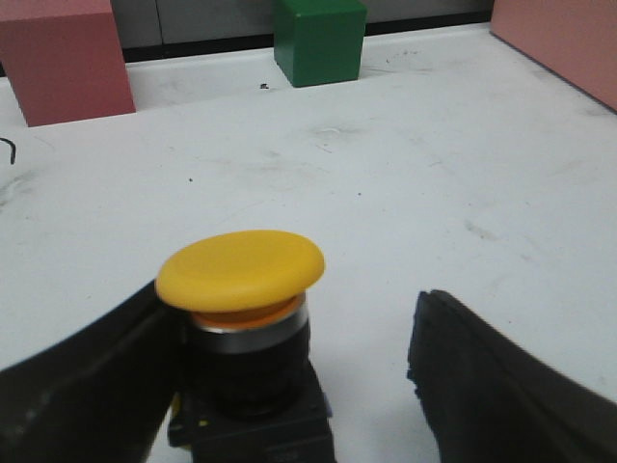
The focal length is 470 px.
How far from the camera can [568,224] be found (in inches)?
9.11

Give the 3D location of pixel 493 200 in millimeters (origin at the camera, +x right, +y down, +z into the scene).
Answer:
(94, -5, 242)

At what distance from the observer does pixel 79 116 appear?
0.278 m

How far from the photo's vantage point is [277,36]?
0.329m

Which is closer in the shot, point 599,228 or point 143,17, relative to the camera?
point 599,228

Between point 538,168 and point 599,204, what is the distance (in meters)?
0.036

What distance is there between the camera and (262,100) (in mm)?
306

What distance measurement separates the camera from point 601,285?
0.203 metres

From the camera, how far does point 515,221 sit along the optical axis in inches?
9.09

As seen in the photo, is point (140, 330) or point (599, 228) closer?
point (140, 330)

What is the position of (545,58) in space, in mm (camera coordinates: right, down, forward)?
(173, -111, 351)

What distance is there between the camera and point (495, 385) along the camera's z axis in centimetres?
7.9

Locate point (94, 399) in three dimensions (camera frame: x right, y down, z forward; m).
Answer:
(-0.034, 0.030, 0.075)

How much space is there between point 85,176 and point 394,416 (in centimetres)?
18.6

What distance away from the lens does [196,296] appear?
96mm

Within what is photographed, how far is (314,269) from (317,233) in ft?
0.369

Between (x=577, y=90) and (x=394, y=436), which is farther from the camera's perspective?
(x=577, y=90)

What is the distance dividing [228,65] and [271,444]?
288 millimetres

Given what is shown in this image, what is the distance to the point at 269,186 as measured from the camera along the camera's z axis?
24.2 centimetres

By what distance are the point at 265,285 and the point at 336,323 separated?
9.1 cm

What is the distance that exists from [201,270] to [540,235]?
0.587ft

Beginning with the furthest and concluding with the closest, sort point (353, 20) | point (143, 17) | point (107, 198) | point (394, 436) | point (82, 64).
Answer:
point (143, 17) → point (353, 20) → point (82, 64) → point (107, 198) → point (394, 436)

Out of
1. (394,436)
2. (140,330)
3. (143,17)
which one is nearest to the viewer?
(140,330)
